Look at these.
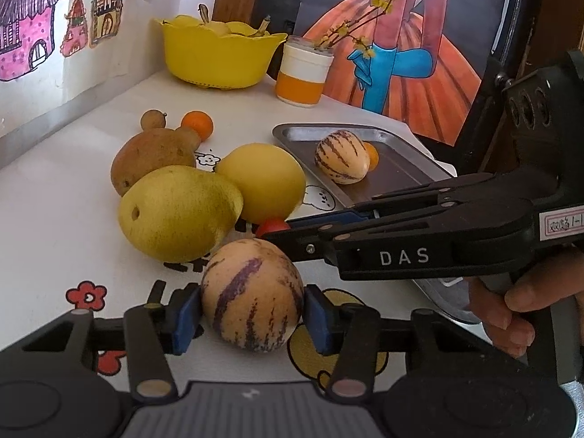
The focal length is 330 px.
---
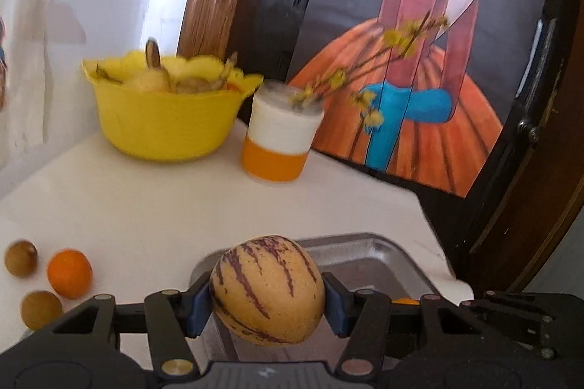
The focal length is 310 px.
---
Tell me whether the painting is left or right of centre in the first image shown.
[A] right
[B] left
[B] left
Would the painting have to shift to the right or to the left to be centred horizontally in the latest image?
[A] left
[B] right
[A] left
